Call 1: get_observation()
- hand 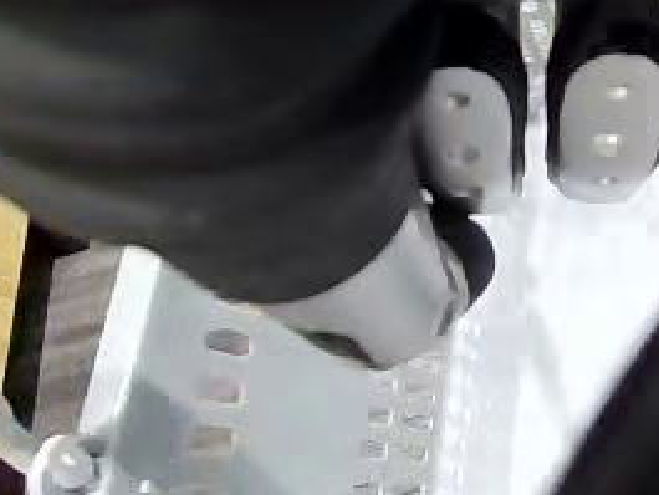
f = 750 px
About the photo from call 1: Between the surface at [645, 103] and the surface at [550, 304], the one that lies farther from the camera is the surface at [550, 304].
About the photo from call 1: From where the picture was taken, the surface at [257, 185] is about 66mm away.
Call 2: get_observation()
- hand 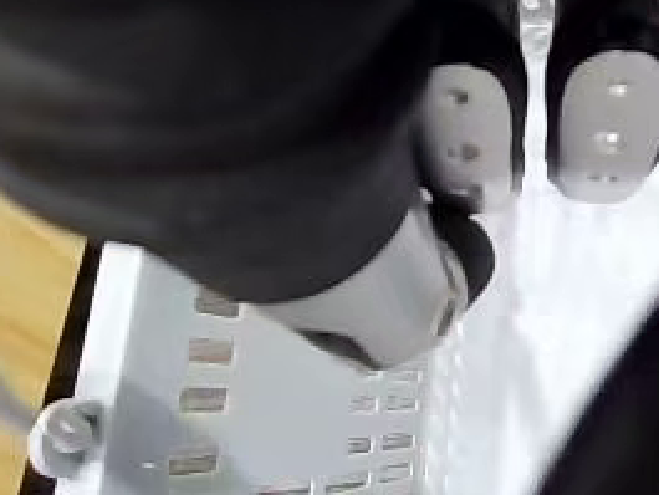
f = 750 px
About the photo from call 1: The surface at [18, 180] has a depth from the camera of 67mm.
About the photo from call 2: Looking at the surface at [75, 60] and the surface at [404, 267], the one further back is the surface at [404, 267].
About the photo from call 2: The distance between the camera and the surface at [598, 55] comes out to 77mm.
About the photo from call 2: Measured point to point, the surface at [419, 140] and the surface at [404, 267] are 16mm apart.
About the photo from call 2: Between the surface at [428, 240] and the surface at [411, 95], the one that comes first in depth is the surface at [411, 95].
